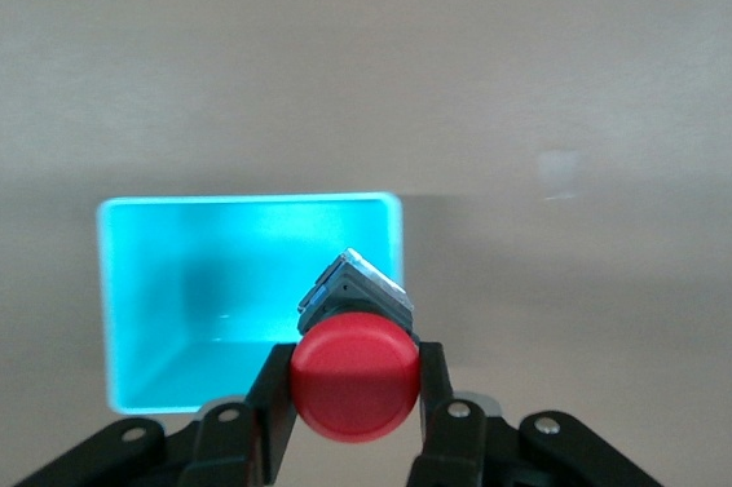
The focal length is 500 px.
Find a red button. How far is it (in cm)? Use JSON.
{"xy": [355, 367], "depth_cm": 15.0}
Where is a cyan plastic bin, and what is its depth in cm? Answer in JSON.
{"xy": [208, 274], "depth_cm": 32.2}
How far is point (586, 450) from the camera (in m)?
0.100
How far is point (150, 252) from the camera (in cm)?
29.4
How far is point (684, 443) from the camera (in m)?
0.333
